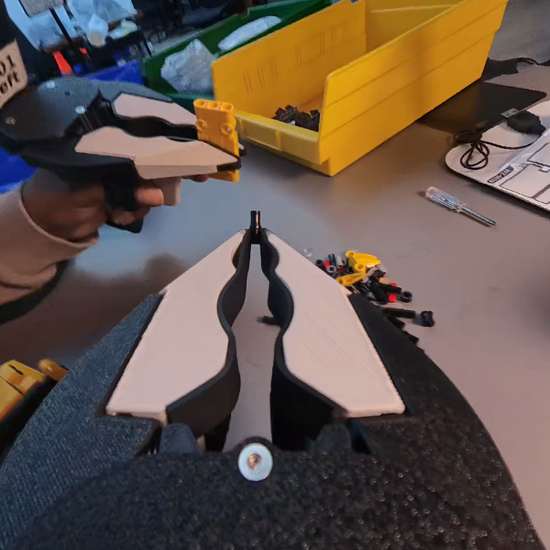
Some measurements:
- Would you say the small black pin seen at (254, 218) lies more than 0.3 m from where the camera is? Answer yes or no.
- No
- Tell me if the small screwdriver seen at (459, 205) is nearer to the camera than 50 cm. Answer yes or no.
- Yes
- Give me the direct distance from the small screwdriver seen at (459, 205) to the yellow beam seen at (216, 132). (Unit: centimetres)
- 20.2 cm
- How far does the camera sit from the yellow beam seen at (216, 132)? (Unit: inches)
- 7.2 in
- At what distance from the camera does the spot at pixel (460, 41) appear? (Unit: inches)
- 12.9 in
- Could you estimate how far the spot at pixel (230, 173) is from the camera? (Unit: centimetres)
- 20.7 cm
